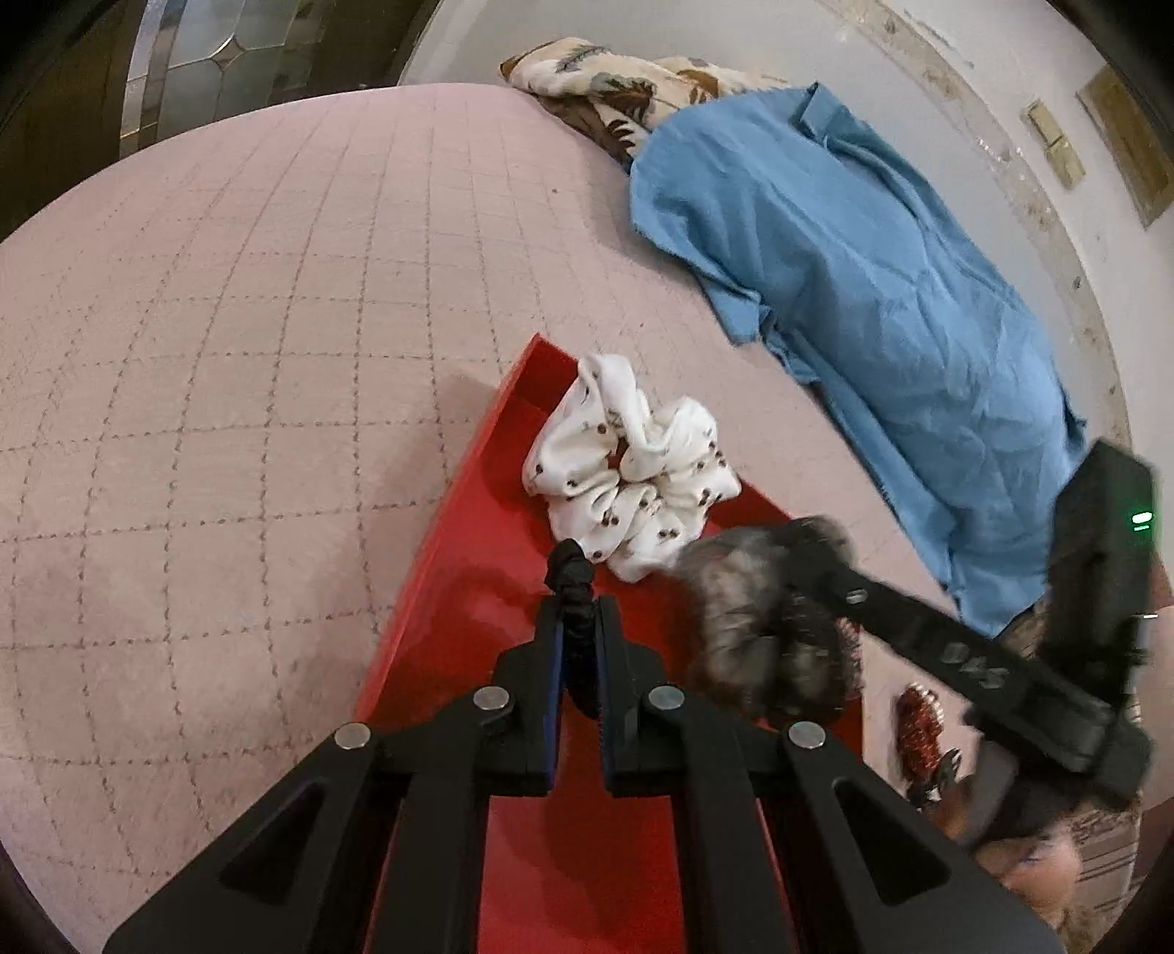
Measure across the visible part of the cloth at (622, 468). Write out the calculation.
True size ~ 7.5 cm
Opposite edges: (546, 421), (705, 519)
Apparent size = sqrt((705 - 546)**2 + (519 - 421)**2) = 187 px
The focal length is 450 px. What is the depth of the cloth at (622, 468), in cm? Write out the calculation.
Distance from the camera = focal length * true size / apparent size = 450 * 7.5 / 187 = 18.0 cm
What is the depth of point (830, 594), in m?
0.149
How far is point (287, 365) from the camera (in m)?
0.144
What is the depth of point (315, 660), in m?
0.108
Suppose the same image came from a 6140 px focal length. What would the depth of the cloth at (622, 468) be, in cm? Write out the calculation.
Distance from the camera = focal length * true size / apparent size = 6140 * 7.5 / 187 = 246.3 cm
